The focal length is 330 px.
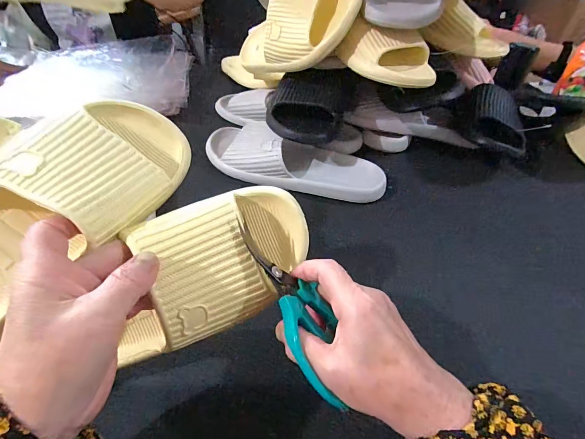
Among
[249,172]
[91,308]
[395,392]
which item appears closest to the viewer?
[91,308]

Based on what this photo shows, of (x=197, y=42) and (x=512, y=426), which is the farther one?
(x=197, y=42)

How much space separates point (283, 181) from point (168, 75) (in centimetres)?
39.4

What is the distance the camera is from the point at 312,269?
253mm

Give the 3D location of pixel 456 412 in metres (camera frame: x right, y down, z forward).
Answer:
(0.099, 0.117, 0.201)

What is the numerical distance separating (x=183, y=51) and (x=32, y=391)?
791mm

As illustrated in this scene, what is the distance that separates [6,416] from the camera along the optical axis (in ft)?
0.487

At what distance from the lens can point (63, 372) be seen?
16.0 centimetres

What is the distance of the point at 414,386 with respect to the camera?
0.665ft

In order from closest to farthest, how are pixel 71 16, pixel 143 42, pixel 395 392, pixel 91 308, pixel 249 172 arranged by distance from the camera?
pixel 91 308 < pixel 395 392 < pixel 249 172 < pixel 143 42 < pixel 71 16

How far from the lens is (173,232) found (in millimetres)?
236

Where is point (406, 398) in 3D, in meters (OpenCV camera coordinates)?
(0.069, 0.108, 0.200)

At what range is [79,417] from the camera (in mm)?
172

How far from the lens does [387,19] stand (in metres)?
0.409

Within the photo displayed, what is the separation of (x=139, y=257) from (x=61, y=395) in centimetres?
8.1

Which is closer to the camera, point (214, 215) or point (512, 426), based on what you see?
point (512, 426)

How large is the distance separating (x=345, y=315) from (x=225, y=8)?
112.3cm

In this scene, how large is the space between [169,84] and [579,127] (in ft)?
2.459

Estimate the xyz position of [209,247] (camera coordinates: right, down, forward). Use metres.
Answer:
(-0.061, 0.021, 0.243)

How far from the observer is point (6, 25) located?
1.800 meters

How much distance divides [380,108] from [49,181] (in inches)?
18.79

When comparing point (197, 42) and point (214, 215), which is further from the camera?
point (197, 42)

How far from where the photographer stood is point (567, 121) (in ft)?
1.867
